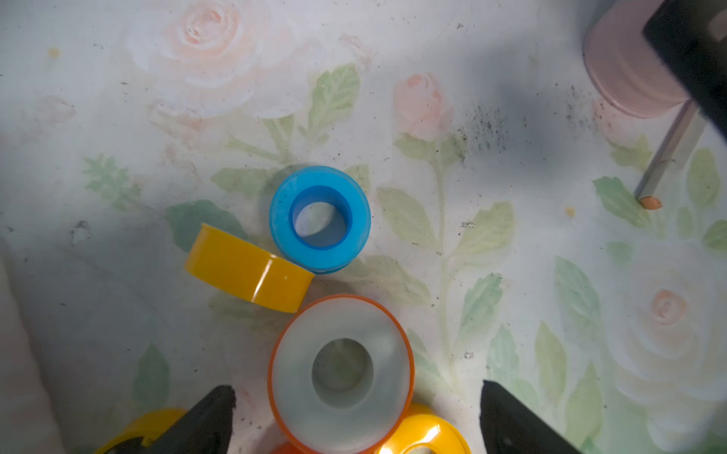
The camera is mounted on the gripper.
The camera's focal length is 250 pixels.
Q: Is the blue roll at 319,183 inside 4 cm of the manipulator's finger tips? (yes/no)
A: No
